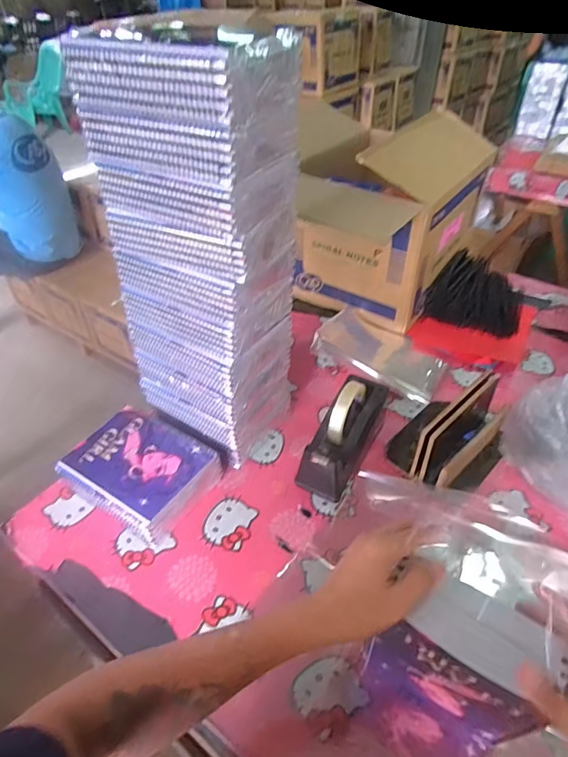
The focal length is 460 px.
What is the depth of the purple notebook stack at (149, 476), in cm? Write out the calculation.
Endpoints: (76, 447), (167, 534)
True span ≈ 20.0 cm
Apparent span = sqrt((167 - 76)^2 + (534 - 447)^2) = 126 px
Distance = focal length * true span / apparent span = 460 * 20.0 / 126 = 73.0 cm
